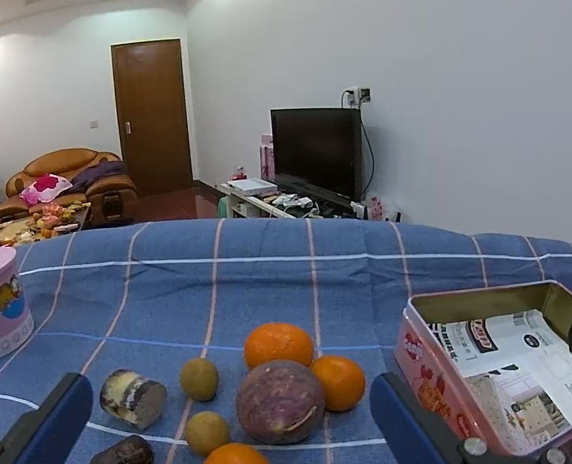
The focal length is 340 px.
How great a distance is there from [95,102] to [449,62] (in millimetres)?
3843

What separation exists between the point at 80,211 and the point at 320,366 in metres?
2.258

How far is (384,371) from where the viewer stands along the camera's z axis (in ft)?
0.742

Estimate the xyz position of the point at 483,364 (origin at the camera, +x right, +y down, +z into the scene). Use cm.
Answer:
(16.6, 9.8, 22.5)

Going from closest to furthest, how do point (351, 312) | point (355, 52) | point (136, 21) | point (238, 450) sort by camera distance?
point (238, 450)
point (351, 312)
point (355, 52)
point (136, 21)

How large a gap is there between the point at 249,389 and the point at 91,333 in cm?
17.7

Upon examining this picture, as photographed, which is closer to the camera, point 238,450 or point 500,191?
point 238,450

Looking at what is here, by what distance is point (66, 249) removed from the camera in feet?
1.074

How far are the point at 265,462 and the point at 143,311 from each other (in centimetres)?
19.8

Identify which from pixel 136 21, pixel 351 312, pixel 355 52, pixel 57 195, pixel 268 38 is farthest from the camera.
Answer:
pixel 136 21

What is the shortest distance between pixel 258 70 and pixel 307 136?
104.4cm

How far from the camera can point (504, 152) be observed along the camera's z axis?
1.007 metres

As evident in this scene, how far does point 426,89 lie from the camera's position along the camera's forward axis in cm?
125.3

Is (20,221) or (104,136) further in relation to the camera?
(104,136)

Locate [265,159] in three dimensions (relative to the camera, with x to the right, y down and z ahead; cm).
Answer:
(-13.6, -52.2, 237.5)

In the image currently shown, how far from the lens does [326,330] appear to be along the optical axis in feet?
0.886

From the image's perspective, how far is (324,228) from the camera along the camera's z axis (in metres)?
0.331

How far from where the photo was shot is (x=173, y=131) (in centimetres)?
406.2

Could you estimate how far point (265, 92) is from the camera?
2.428 metres

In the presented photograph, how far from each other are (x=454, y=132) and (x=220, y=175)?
2791 mm

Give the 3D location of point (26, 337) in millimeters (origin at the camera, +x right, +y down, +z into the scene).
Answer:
(-245, 95, 239)

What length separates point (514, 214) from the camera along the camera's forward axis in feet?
3.324

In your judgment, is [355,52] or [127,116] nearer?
[355,52]
